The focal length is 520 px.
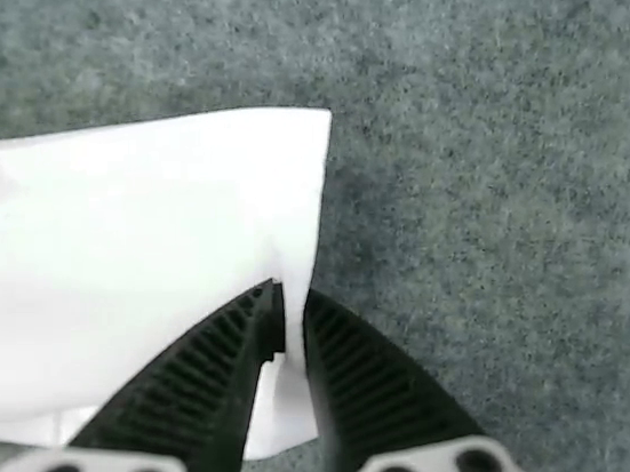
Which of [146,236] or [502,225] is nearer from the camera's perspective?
[146,236]

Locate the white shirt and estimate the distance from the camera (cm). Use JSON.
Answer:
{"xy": [134, 258], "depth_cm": 13.0}

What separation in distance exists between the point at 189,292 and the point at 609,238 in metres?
0.13

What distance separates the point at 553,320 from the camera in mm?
160

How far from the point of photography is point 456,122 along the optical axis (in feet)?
0.49

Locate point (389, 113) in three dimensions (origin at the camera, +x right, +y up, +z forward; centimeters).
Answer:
(2.1, 3.5, 14.6)

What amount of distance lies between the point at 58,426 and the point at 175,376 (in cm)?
5.5

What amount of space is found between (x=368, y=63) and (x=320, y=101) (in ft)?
0.06

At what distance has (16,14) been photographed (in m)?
0.13

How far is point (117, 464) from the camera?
74 millimetres

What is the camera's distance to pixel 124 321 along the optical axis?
13.0 cm

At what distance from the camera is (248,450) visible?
0.470 ft

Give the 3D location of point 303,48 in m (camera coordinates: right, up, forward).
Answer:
(-0.003, 0.051, 0.141)

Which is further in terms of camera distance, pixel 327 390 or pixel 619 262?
pixel 619 262

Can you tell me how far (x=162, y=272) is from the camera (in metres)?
0.13

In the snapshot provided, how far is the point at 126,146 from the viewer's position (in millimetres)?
129

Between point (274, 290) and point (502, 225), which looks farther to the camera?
point (502, 225)

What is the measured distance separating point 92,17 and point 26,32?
0.02 meters
